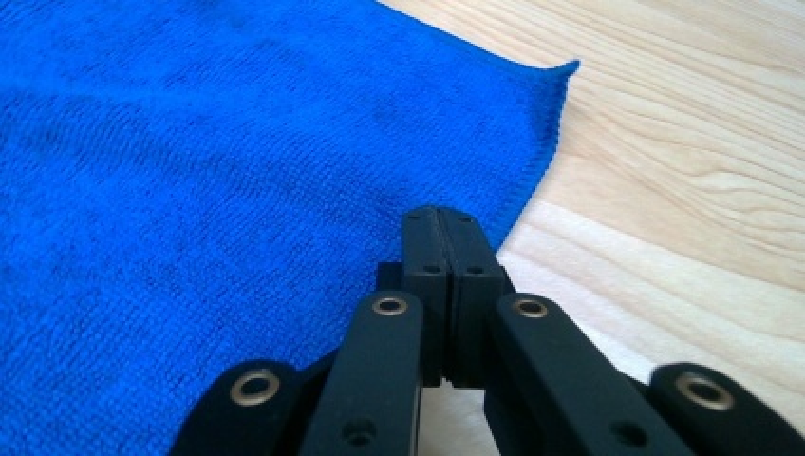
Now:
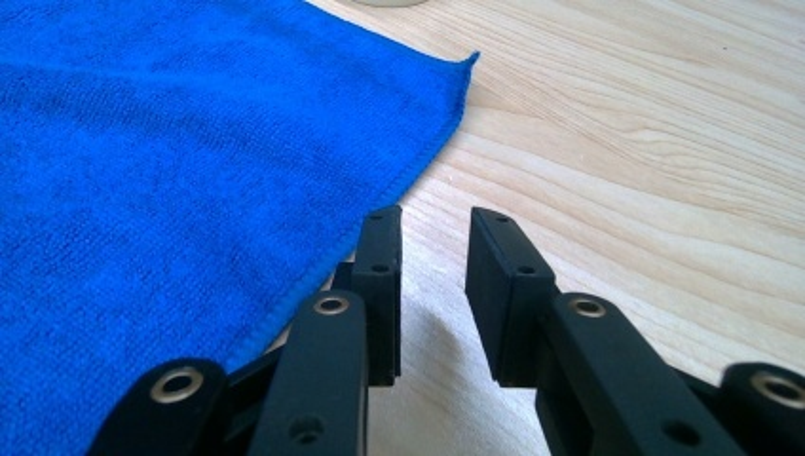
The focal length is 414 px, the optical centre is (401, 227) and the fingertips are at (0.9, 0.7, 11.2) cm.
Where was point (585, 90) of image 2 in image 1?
[641, 114]
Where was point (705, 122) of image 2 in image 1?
[797, 159]
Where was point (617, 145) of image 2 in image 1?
[684, 196]
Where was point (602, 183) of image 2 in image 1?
[664, 255]
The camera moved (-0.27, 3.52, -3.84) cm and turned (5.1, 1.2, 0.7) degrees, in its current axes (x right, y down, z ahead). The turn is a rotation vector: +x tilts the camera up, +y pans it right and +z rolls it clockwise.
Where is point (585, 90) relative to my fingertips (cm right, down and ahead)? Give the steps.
Match in image 1: (641, 114)
Lens distortion: small
Corrected for the turn = (641, 114) rotated by (-5.1, -1.2, -0.7) degrees = (624, 151)
Parallax in y = 151 - 90 = 61 px
Pixels from centre = 151 - 227 = -76 px
Depth = (focal length · move down - pixels from centre · move ahead) / parallax = (414 · 3.52 - (-76) · (-3.84)) / 61 = (1457.28 - 291.84) / 61 = 1165.44 / 61 = 19.1 cm
Right of the camera = (x - centre x) · depth / focal length = (585 - 401) · 19.1 / 414 = 8.5 cm
Down from the camera = (y - centre y) · depth / focal length = (90 - 227) · 19.1 / 414 = -6.3 cm
Offset = (right, down, depth) - fingertips = (8.5, -6.3, 19.1) - (0.9, 0.7, 11.2) = (7.6, -7.0, 7.9) cm
Between the fingers? no
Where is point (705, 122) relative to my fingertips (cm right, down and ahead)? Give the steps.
Match in image 1: (797, 159)
Lens distortion: small
Corrected for the turn = (797, 159) rotated by (-5.1, -1.2, -0.7) degrees = (776, 193)
Parallax in x = 776 - 705 = 71 px
Pixels from centre = 776 - 401 = 375 px
Depth = (focal length · move right - pixels from centre · move ahead) / parallax = (414 · (-0.27) - 375 · (-3.84)) / 71 = (-111.78 - (-1440)) / 71 = 1328.22 / 71 = 18.7 cm
Right of the camera ≈ 13.9 cm
Down from the camera ≈ -4.8 cm
Offset = (right, down, depth) - fingertips = (13.9, -4.8, 18.7) - (0.9, 0.7, 11.2) = (13.0, -5.5, 7.5) cm
Between the fingers? no
